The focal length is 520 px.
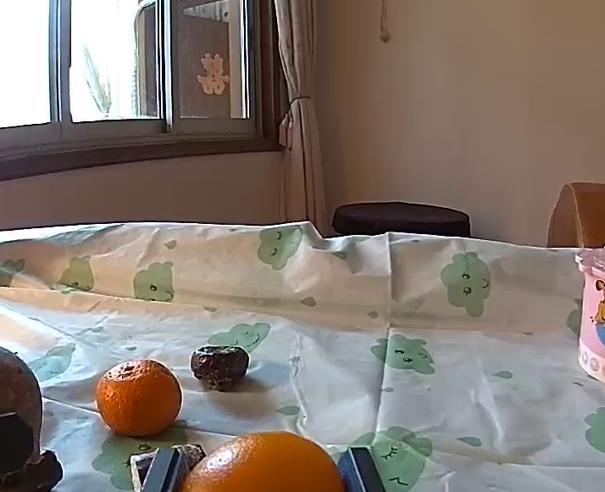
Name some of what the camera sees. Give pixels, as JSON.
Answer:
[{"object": "dark fruit", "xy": [24, 485]}]

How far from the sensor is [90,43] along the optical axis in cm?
165.1

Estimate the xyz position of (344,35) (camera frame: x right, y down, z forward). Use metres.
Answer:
(0.236, -1.125, 2.610)

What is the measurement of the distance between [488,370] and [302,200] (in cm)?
218.5

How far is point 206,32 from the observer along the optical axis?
2.201 m

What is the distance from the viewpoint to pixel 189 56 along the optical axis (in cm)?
211.0

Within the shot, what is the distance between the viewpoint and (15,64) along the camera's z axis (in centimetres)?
139.5

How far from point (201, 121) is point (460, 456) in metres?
2.079

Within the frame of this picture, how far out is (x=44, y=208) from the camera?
1.433 metres

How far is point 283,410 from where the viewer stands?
287mm

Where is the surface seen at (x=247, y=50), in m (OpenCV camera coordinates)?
(-0.244, -0.948, 2.378)

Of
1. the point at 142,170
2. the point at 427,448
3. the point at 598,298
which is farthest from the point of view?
the point at 142,170

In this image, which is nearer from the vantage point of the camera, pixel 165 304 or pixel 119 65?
pixel 165 304

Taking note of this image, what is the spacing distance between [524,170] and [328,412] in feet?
7.585

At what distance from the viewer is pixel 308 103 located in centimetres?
248.3

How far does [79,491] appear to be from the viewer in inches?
8.04

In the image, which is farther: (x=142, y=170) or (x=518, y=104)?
(x=518, y=104)

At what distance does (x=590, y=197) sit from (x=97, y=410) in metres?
1.424
